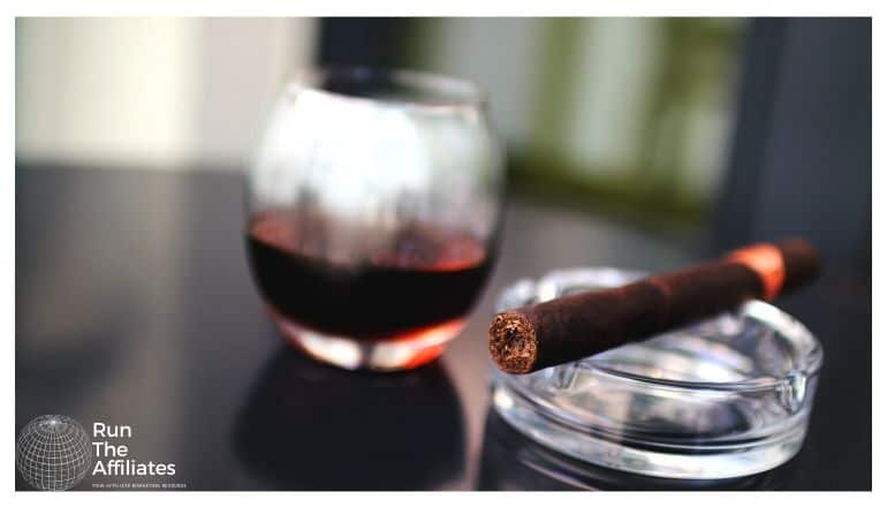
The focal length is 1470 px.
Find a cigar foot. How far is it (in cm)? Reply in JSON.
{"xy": [513, 342], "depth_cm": 45.0}
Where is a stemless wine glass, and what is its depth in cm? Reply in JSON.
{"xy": [373, 213], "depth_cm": 50.6}
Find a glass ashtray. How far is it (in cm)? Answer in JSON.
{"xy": [671, 390], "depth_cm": 46.1}
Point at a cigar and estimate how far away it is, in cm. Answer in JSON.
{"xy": [645, 305], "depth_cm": 48.6}
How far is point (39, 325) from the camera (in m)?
0.550
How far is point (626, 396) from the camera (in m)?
0.477
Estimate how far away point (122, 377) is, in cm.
51.3
